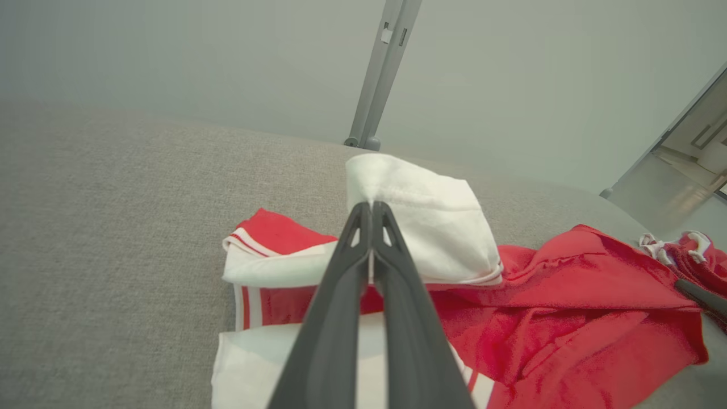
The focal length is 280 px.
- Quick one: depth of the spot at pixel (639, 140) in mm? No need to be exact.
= 881
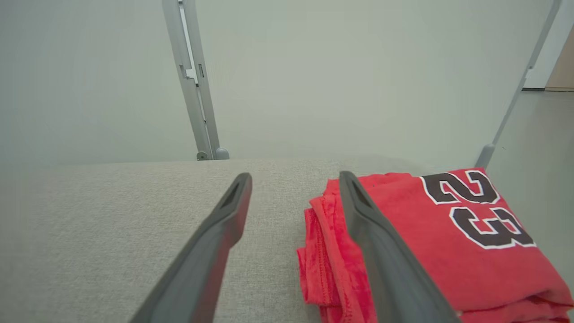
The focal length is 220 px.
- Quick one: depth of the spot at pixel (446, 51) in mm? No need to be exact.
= 609
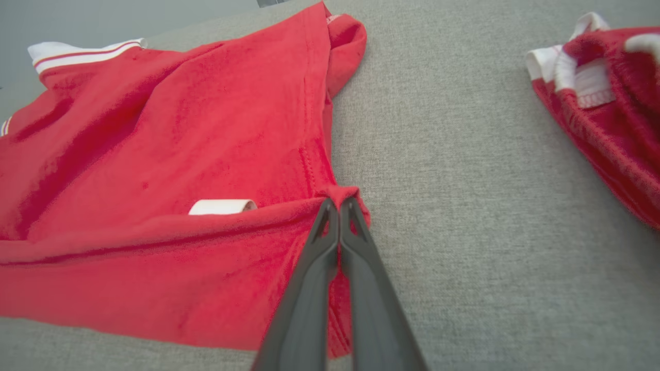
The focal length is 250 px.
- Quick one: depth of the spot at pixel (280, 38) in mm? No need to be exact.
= 192
